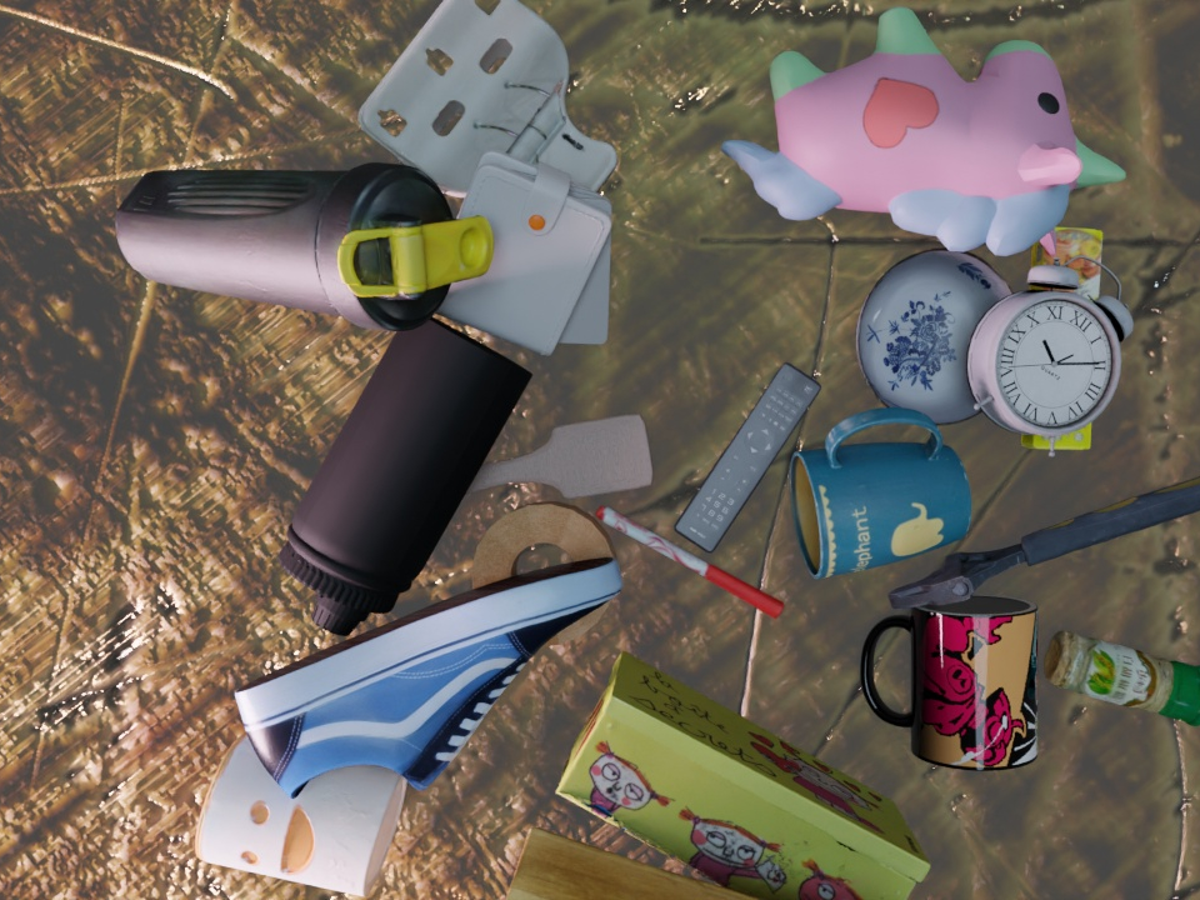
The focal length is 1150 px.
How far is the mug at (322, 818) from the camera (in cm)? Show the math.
Opposite edges: (206, 796), (392, 838)
True size across the view ≈ 12.2 cm
Apparent size = √((392 − 206)² + (838 − 796)²) = 191 px
Depth = focal length × true size / apparent size = 1150 × 12.2 / 191 = 73.5 cm
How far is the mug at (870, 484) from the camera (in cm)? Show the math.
Opposite edges: (793, 515), (964, 466)
True size across the view ≈ 11.4 cm
Apparent size = √((964 − 793)² + (515 − 466)²) = 178 px
Depth = focal length × true size / apparent size = 1150 × 11.4 / 178 = 73.7 cm
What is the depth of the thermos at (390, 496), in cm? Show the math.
Opposite edges: (478, 342), (317, 625)
True size across the view ≈ 20.7 cm
Apparent size = √((478 − 317)² + (625 − 342)²) = 326 px
Depth = focal length × true size / apparent size = 1150 × 20.7 / 326 = 73.0 cm
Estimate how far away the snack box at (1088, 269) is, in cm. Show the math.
Opposite edges: (1068, 227), (1057, 451)
True size across the view ≈ 15.1 cm
Apparent size = √((1068 − 1057)² + (451 − 227)²) = 224 px
Depth = focal length × true size / apparent size = 1150 × 15.1 / 224 = 77.5 cm
